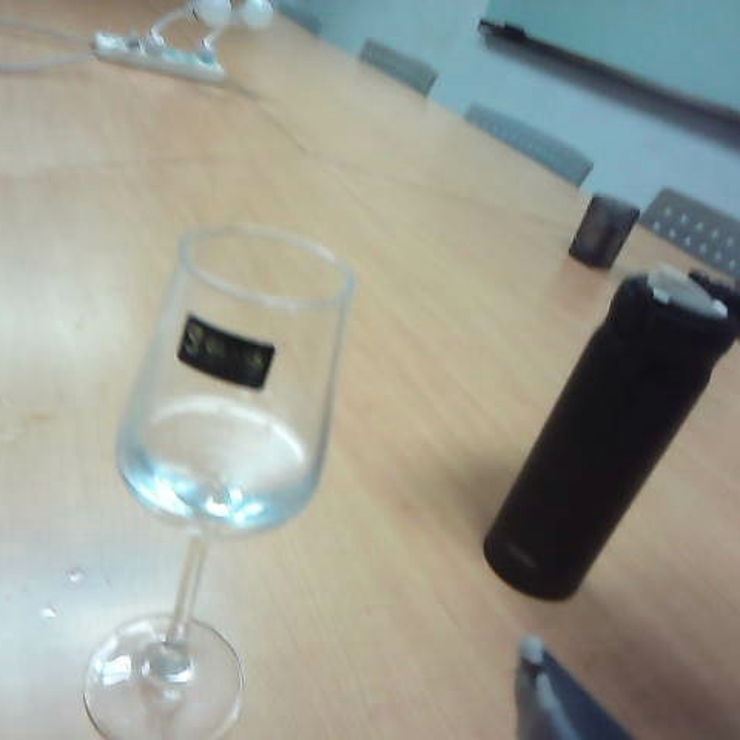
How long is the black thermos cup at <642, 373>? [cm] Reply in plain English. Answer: About 20.5 cm, I think.
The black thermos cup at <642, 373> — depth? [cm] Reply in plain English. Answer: Its depth is about 36.0 cm.
